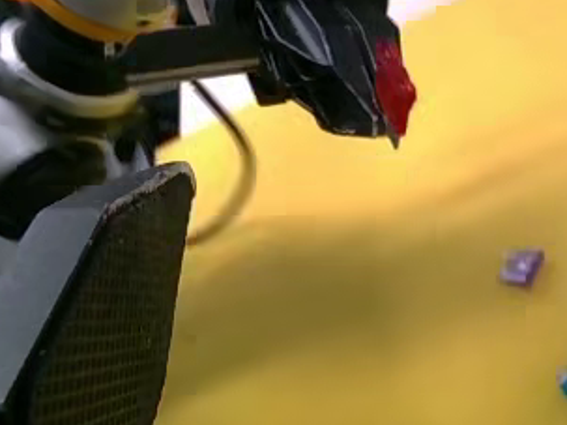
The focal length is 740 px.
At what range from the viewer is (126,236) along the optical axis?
8.3 cm

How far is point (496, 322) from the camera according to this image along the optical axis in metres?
0.326

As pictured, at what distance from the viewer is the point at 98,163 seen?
36.6 centimetres

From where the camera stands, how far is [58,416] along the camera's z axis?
0.225 feet

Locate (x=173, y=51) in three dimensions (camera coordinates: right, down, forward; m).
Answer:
(-0.034, -0.049, 0.225)

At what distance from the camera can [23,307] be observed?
0.229 ft

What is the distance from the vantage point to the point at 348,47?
182mm

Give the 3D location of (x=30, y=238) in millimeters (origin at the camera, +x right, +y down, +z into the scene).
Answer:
(-25, 2, 78)

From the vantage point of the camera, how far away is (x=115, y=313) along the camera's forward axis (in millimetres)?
79

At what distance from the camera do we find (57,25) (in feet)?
1.063

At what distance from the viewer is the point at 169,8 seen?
33.0 cm

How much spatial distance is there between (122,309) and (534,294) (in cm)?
27.8

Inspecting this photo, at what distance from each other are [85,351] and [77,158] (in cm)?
29.8

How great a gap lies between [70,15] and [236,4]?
121mm

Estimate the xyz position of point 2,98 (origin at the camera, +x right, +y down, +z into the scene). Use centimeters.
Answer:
(-12.9, -5.4, 35.2)
